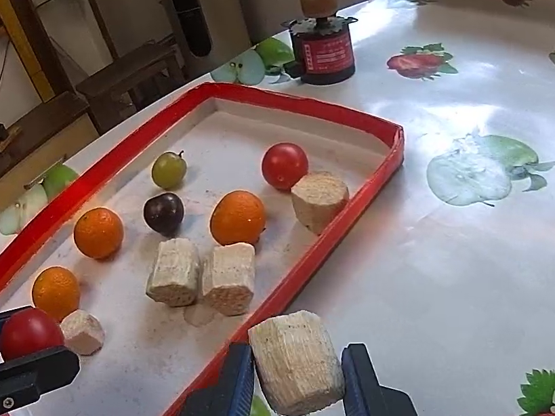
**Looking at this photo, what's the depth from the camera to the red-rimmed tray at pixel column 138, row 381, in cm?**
Around 20.8 cm.

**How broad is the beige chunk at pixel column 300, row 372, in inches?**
Around 0.9 in.

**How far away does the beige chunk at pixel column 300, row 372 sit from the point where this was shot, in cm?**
Around 11.0 cm.

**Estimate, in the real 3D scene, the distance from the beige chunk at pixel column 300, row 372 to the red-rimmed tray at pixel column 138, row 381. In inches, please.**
Around 5.4 in.

